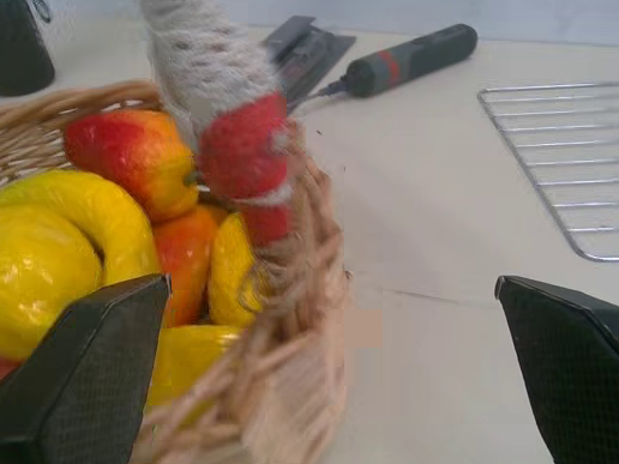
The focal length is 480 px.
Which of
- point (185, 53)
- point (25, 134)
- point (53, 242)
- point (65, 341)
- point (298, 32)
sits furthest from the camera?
point (298, 32)

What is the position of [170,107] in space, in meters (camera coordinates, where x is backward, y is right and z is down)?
(-0.099, -0.029, -0.026)

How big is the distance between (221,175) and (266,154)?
0.011 m

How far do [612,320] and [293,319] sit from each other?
7.4 cm

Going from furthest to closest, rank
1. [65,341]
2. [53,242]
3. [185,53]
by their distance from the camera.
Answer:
[53,242] → [185,53] → [65,341]

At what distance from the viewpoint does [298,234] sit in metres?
0.114

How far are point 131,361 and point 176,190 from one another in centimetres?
15.8

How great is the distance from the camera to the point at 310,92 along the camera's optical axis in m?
0.479

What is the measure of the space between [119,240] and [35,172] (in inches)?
3.63

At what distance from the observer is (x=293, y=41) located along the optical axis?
0.538m

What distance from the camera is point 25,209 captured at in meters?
0.182

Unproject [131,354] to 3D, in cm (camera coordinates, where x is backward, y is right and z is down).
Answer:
(-7.9, -3.1, 2.1)

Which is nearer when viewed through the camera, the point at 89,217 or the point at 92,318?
the point at 92,318

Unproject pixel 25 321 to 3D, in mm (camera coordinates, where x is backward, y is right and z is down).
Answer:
(-152, -94, 30)

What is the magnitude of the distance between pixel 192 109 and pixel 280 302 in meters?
0.051

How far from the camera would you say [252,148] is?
9.8 centimetres

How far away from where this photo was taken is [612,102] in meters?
0.442

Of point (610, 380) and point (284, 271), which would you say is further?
point (284, 271)

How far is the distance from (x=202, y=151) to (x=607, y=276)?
0.281m

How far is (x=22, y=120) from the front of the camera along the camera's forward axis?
231mm

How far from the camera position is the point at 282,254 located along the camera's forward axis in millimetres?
113

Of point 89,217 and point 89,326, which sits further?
point 89,217

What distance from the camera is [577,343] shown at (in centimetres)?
7.3
